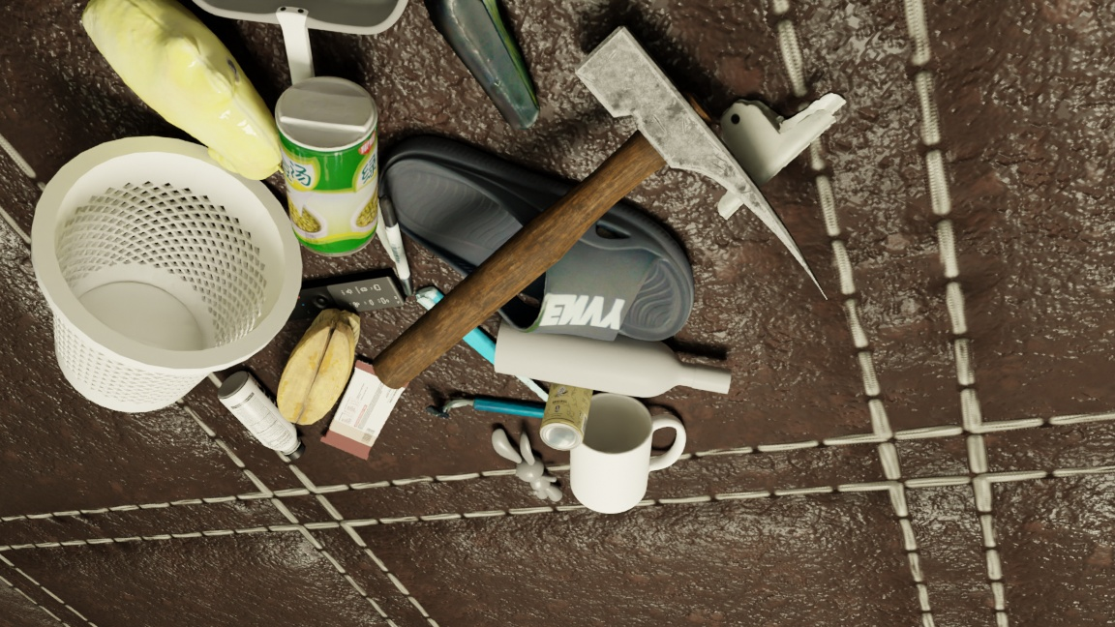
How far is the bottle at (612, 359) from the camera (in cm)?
75.6
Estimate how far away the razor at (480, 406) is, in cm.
86.4
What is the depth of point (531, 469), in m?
0.898
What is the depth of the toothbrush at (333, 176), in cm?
69.9
